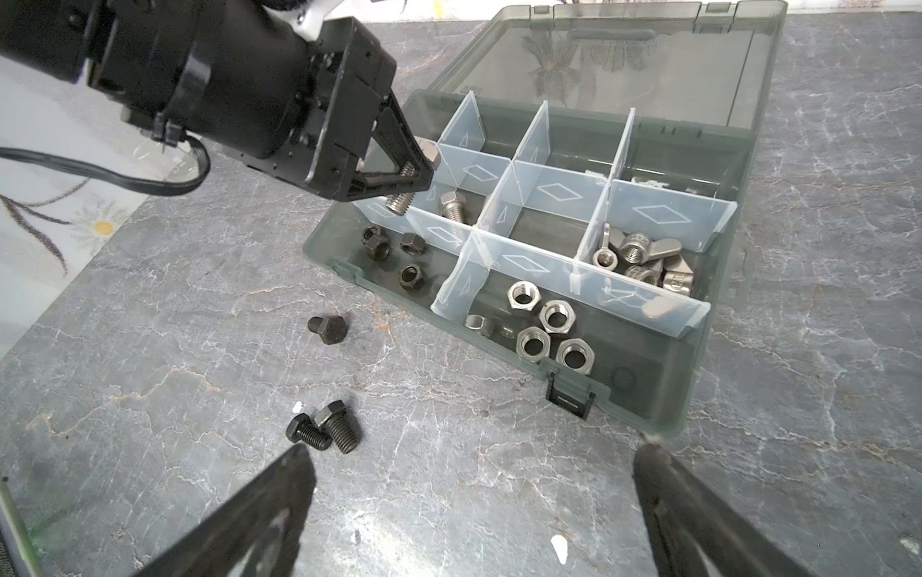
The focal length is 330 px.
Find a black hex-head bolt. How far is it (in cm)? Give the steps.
Position in the image: (331, 419)
Edge pixels: (326, 406), (351, 450)
Apparent size = √((351 - 326)² + (450 - 406)²) = 51 px
Physical size ≈ 3.5 cm
Distance from the camera = focal length × physical size / apparent size = 330 × 3.5 / 51 = 22.6 cm
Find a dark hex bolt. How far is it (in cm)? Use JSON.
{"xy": [331, 327], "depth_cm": 28.1}
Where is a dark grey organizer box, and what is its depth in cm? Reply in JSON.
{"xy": [577, 145], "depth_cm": 29.1}
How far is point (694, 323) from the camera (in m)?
0.189
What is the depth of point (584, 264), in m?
0.198
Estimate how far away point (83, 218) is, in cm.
48.8
